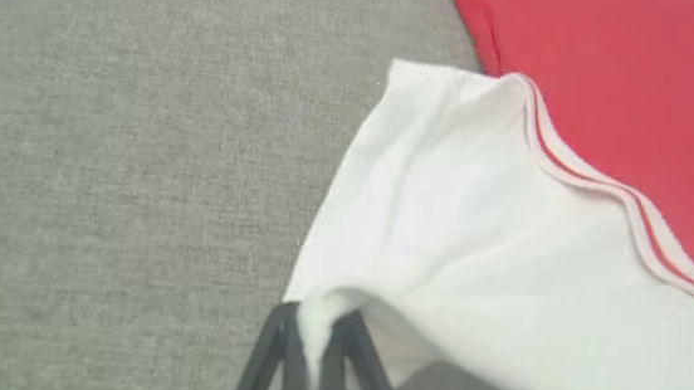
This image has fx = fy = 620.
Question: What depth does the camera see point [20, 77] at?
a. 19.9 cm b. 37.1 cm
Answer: a. 19.9 cm

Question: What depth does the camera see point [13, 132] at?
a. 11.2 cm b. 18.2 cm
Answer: b. 18.2 cm

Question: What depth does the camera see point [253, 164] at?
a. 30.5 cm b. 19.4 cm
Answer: b. 19.4 cm

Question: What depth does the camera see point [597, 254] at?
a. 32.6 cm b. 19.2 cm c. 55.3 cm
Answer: b. 19.2 cm

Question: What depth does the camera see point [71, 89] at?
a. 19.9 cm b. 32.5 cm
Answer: a. 19.9 cm

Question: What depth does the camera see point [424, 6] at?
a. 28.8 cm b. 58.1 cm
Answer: a. 28.8 cm

